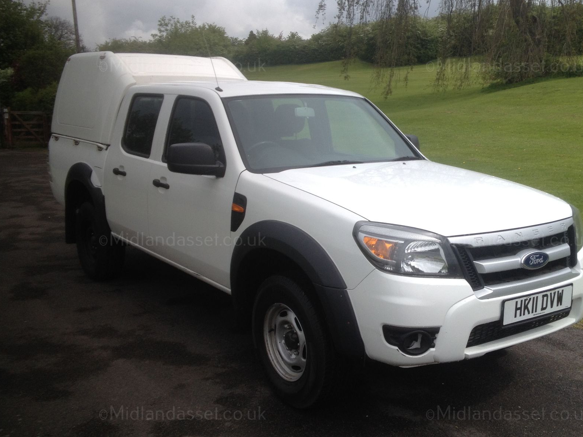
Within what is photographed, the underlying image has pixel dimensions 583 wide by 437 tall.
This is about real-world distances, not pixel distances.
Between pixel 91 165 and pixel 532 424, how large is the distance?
446 centimetres

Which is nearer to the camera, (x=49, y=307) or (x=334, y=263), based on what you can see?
(x=334, y=263)

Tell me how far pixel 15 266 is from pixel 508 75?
22.0m

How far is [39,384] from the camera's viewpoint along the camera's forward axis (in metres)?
3.99

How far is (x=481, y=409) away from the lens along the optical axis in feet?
12.2

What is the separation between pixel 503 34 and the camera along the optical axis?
13.7 metres

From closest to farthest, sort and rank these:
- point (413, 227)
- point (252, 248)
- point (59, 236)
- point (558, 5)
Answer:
point (413, 227) < point (252, 248) < point (59, 236) < point (558, 5)

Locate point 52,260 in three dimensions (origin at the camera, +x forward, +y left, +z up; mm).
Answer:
(7397, 2885, -504)

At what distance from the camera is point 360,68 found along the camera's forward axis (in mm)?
20204

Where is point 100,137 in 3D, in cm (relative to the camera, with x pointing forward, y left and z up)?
(585, 181, 76)

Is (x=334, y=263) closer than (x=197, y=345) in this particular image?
Yes

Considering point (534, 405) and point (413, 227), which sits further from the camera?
point (534, 405)

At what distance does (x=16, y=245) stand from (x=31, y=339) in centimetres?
381

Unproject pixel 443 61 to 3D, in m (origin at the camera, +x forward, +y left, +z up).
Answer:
(15.06, -3.64, 3.78)

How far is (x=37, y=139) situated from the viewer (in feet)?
83.1

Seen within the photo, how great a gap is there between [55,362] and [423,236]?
2.82 meters

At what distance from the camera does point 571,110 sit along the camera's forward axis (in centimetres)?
1861

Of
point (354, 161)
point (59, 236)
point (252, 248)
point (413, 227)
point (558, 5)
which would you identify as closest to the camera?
point (413, 227)

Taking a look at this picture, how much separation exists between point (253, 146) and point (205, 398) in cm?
169

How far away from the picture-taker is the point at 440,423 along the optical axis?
3548mm

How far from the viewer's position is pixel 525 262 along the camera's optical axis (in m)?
3.30

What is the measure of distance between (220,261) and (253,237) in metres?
0.56

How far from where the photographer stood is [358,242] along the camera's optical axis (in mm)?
3144
